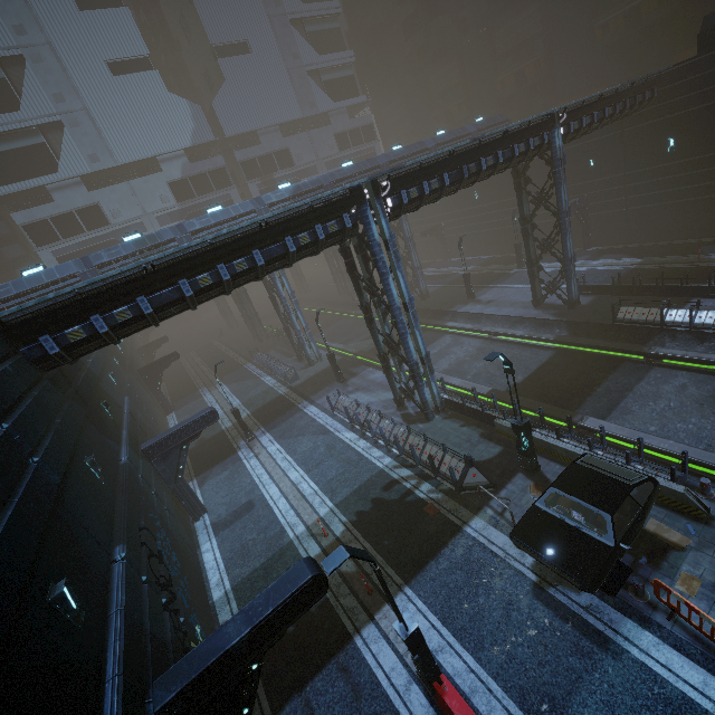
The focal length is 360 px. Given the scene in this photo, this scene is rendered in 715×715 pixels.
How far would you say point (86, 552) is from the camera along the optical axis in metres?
7.80

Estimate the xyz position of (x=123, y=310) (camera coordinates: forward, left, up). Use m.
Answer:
(11.06, 7.24, 1.47)

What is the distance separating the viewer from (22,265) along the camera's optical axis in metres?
50.6

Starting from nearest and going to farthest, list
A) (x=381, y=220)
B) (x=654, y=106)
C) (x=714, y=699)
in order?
(x=714, y=699)
(x=381, y=220)
(x=654, y=106)

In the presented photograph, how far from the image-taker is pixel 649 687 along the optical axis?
26.2ft

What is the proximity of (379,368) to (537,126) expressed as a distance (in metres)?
18.4

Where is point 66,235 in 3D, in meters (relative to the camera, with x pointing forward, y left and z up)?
(40.62, 33.07, 13.90)

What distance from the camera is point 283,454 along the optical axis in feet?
69.3

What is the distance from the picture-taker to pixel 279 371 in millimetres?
30406

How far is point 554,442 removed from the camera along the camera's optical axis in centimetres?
1386

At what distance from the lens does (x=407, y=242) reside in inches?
1361

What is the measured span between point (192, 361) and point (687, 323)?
48.9 meters

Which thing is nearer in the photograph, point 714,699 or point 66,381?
point 714,699

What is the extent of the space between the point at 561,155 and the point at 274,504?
25054 millimetres

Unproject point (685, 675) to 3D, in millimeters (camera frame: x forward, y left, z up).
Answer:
(7969, -7309, -7085)

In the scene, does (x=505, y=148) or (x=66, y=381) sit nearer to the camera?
(x=66, y=381)

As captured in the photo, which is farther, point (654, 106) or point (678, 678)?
point (654, 106)

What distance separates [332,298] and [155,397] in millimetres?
27327

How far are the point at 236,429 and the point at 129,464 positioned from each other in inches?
494

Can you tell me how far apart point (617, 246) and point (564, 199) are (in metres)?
14.6

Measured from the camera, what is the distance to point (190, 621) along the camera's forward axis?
33.9 feet

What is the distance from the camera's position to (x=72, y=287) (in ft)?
32.1

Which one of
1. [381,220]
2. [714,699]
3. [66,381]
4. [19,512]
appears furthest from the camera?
[381,220]
